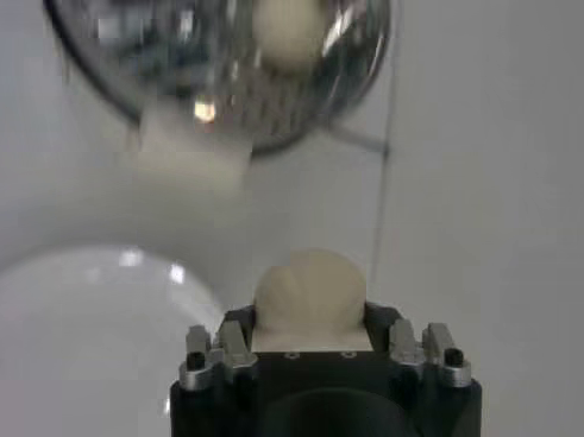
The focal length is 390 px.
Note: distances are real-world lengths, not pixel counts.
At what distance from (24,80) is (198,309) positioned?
31.2cm

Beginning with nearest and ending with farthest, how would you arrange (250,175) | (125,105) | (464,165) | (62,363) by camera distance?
(125,105), (62,363), (250,175), (464,165)

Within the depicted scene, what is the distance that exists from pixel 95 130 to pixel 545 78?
833 mm

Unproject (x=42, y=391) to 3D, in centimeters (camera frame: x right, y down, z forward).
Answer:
(-25.3, 17.5, 39.1)

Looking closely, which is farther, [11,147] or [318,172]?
[318,172]

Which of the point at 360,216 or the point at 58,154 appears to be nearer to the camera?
the point at 58,154

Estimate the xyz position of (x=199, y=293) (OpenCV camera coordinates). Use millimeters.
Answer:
(-111, 91, 468)

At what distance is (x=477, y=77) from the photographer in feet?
2.350

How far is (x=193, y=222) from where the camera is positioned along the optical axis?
0.483 metres

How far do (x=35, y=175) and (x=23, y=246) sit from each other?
75 millimetres

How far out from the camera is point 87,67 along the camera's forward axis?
1.033 ft

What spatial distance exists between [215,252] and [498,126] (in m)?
0.577

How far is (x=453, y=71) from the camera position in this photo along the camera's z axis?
0.689m

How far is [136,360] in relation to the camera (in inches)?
17.11

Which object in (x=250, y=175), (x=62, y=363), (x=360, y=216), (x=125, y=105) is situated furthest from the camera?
(x=360, y=216)

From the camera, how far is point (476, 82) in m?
0.715

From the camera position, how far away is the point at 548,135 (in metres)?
0.781

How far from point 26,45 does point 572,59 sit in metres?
0.991

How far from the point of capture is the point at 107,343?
0.422m

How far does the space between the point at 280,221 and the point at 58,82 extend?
0.305 meters

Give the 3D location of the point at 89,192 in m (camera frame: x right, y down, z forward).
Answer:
(-0.224, -0.028, 0.432)

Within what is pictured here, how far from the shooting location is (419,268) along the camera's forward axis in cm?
62.4

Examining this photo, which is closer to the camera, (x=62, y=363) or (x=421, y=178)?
(x=62, y=363)
